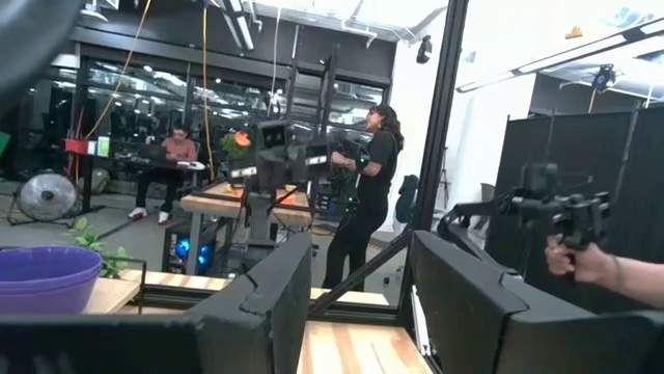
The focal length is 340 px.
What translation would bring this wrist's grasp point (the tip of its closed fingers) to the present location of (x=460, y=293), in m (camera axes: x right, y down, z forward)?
(0.018, 0.004, -0.034)

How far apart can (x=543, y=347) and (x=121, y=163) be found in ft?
17.685

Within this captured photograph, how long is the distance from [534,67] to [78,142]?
17.227ft

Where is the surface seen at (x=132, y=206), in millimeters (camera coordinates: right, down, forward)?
(-2875, 226, 4748)

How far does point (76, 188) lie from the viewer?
151.11 inches

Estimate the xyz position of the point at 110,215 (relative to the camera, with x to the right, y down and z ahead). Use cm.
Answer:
(-292.9, 33.1, 436.0)

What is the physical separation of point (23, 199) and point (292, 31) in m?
3.765

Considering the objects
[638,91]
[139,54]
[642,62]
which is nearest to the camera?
[642,62]

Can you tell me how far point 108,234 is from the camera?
363.3 cm

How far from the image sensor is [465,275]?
74 millimetres

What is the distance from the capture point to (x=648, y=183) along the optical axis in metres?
1.939

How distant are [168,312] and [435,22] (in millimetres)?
4488

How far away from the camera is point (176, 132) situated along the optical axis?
4.645 meters

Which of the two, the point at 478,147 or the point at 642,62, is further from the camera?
the point at 478,147

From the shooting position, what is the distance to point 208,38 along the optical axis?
14.880ft

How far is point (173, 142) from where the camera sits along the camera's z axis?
466.0cm

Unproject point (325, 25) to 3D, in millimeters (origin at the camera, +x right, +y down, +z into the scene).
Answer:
(-123, -2255, 4581)

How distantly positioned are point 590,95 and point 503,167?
1.678 m

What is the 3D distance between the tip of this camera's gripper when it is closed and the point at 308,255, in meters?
0.025

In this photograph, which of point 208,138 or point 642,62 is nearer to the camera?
point 642,62

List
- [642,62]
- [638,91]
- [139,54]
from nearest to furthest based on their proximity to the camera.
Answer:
[642,62] < [638,91] < [139,54]

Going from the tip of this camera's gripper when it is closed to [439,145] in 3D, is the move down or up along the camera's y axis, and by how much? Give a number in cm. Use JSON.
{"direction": "up", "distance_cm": 12.6}

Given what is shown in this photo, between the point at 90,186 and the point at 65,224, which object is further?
the point at 90,186

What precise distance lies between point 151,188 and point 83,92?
1.470 m

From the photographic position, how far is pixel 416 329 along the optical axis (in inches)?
29.92

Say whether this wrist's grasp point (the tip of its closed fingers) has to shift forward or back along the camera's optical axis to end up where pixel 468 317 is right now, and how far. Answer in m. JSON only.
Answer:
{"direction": "back", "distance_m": 0.038}

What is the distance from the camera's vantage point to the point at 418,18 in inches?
164.17
